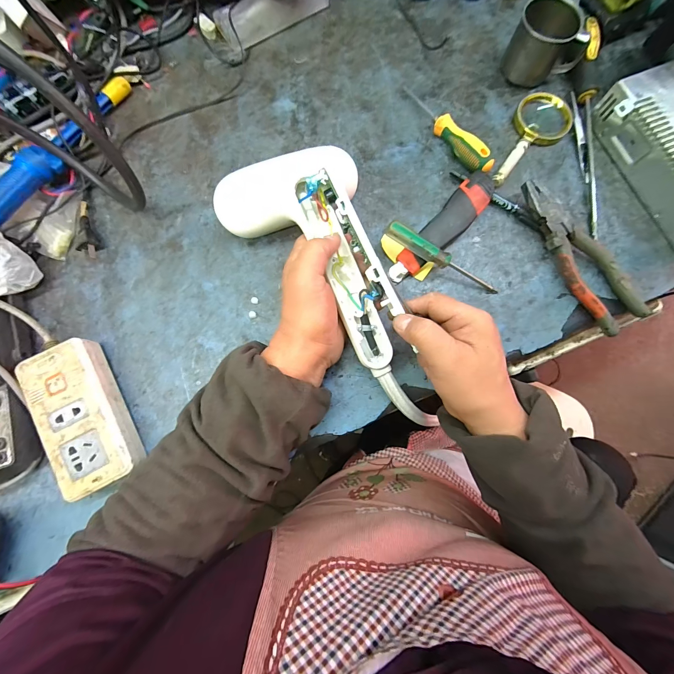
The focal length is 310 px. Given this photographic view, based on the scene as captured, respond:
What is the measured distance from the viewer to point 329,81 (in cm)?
41.4

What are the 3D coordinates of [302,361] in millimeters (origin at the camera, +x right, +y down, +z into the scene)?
(-30, 21, 267)

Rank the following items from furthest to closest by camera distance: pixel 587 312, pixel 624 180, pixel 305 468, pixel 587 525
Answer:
pixel 305 468 → pixel 624 180 → pixel 587 312 → pixel 587 525

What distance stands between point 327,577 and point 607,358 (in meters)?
1.44

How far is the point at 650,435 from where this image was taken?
109.7 centimetres

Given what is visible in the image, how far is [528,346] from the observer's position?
347 millimetres

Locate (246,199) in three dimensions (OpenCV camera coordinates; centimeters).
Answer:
(-9.2, -14.1, 31.6)

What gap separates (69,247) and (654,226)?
698 mm

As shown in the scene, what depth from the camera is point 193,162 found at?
1.284 feet

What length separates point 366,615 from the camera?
0.631 ft

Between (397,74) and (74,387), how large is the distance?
0.54m

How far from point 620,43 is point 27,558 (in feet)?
3.11

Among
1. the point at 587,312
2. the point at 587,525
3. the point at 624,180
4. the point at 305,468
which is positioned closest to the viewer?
the point at 587,525

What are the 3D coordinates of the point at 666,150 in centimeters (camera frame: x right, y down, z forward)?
(36.1, -20.4, 34.0)

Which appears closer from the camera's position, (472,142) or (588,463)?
(588,463)

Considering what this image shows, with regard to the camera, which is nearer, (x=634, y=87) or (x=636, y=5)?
(x=634, y=87)

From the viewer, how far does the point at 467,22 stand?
43.1 cm

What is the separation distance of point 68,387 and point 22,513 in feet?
0.47

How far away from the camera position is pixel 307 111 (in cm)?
40.4

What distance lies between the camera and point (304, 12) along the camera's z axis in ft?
1.38

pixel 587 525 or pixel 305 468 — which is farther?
pixel 305 468

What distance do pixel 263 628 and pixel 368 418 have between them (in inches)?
7.44

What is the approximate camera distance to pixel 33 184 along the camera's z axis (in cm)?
35.3
